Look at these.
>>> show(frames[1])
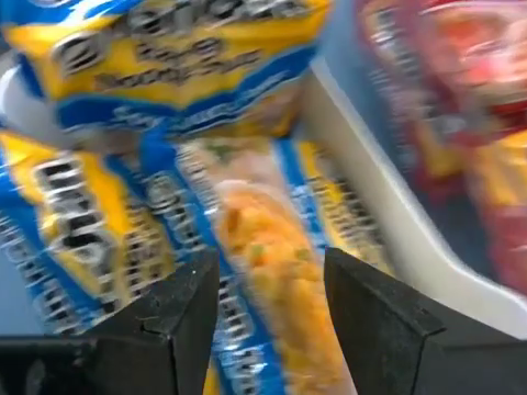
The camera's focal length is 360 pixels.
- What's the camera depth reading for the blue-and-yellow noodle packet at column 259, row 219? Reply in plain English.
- About 12 cm from the camera.
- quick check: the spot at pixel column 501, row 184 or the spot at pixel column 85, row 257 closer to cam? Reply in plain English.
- The spot at pixel column 85, row 257, I think.
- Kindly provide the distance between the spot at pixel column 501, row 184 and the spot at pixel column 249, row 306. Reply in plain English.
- The distance is about 13 cm.
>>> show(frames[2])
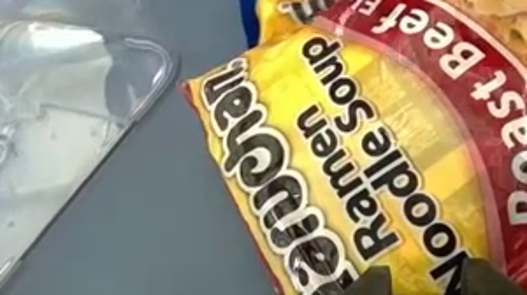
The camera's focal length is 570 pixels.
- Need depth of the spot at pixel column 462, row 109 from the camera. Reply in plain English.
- 11 cm, roughly.
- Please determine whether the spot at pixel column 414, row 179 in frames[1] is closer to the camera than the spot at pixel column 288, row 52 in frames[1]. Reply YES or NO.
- NO
